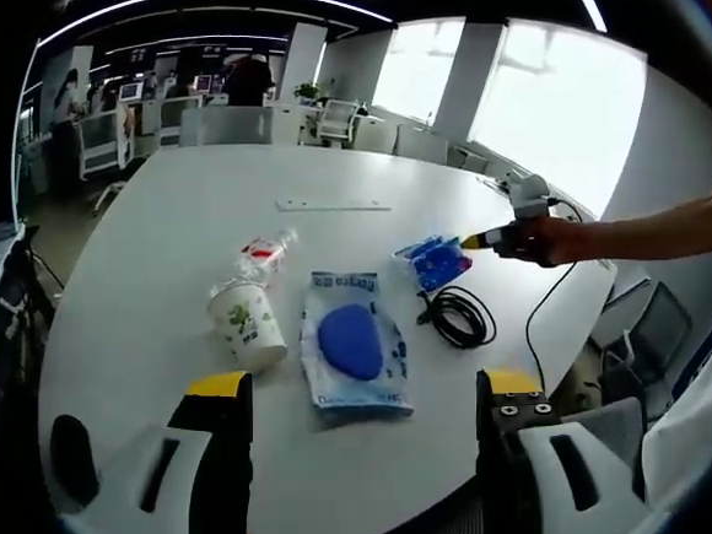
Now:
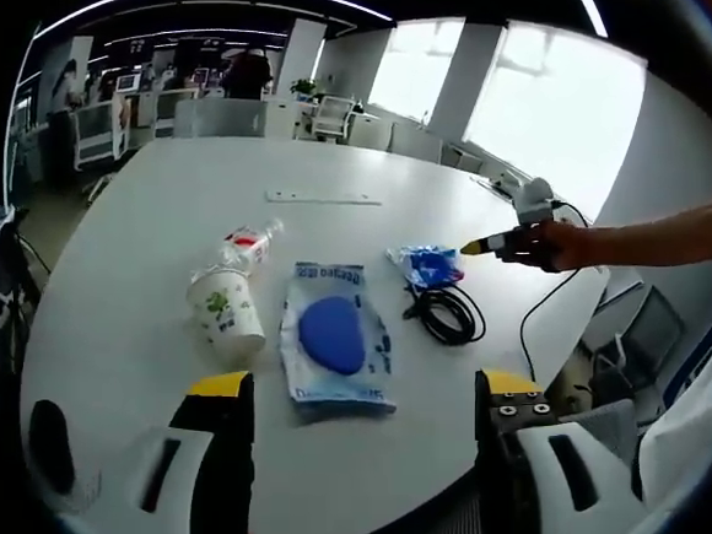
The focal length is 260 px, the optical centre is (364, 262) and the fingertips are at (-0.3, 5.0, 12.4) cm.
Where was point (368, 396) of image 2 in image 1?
[386, 400]
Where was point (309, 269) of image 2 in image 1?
[325, 278]
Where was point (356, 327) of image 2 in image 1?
[373, 333]
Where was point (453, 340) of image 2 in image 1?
[466, 344]
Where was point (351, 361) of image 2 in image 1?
[370, 367]
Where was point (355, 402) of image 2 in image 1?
[374, 406]
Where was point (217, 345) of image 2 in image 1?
[241, 356]
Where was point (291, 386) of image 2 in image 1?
[314, 393]
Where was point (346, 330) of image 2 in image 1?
[364, 337]
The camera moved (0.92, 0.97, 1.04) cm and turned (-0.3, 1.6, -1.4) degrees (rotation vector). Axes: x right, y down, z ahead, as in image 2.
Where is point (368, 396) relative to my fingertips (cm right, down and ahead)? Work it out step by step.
Match in image 1: (386, 400)
Lens distortion: too large to triangulate
Estimated depth: about 23.4 cm
Right of the camera: about 0.4 cm
Down from the camera: about 13.3 cm
Offset = (right, down, depth) - fingertips = (0.4, 13.3, 23.4) - (-0.3, 5.0, 12.4) = (0.7, 8.3, 11.0) cm
Would closing now pinch that exact spot? no
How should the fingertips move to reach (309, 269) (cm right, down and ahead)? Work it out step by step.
Match in image 1: (325, 278)
Lens distortion: small
Corrected for the turn = (325, 278) rotated by (0.3, -1.6, 1.4) degrees = (317, 276)
Shift in x = 317 - 309 = 8 px, too small to triangulate
Estimated depth: about 35.3 cm
Right of the camera = (x - centre x) * depth / focal length = (309 - 364) * 35.3 / 260 = -7.5 cm
Down from the camera = (y - centre y) * depth / focal length = (269 - 262) * 35.3 / 260 = 1.0 cm
Offset = (right, down, depth) - fingertips = (-7.5, 1.0, 35.3) - (-0.3, 5.0, 12.4) = (-7.2, -4.0, 22.9) cm
Would closing now pinch that exact spot? no
